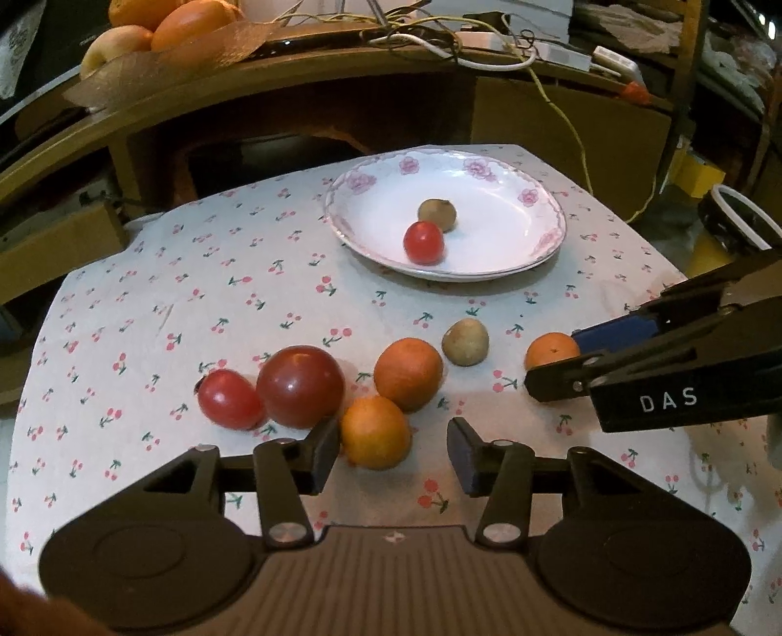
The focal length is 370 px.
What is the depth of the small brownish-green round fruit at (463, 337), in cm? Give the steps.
Physical span ≈ 2.5 cm
Edge pixels: (455, 323), (478, 363)
Span in pixels = √((478 − 455)² + (363 − 323)²) = 46 px
Distance = focal length × physical span / span in pixels = 370 × 2.5 / 46 = 20.1 cm
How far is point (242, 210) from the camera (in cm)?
31.2
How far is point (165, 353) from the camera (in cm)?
20.5
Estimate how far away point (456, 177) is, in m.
0.311
